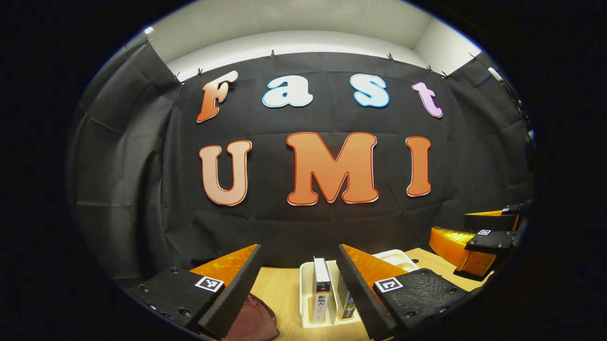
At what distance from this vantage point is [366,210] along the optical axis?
63.3 cm

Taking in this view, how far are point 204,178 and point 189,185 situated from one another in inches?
4.64

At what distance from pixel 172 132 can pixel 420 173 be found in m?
1.378

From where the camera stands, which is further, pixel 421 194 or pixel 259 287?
pixel 421 194

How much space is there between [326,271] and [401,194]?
0.539 metres

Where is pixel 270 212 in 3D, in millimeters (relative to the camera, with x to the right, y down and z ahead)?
(-138, 204, 640)

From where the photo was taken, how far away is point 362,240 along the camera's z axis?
2.102 feet

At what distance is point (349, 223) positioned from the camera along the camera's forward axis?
2.099 feet

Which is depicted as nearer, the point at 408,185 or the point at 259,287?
the point at 259,287

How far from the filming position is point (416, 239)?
25.08 inches

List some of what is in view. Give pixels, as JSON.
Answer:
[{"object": "white-spined book", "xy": [321, 296]}, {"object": "maroon schoolbag", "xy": [252, 321]}, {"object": "wooden table", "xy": [280, 294]}]

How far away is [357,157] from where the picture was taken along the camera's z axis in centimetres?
63.8

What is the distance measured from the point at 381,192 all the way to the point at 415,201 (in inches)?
8.88

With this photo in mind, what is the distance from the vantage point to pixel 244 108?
67.1 cm

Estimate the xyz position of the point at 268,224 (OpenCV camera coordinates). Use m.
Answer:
(-0.150, 0.266, 0.643)

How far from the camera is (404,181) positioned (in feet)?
2.101

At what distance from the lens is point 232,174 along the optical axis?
26.20 inches

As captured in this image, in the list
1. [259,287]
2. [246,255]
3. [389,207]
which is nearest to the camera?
[246,255]
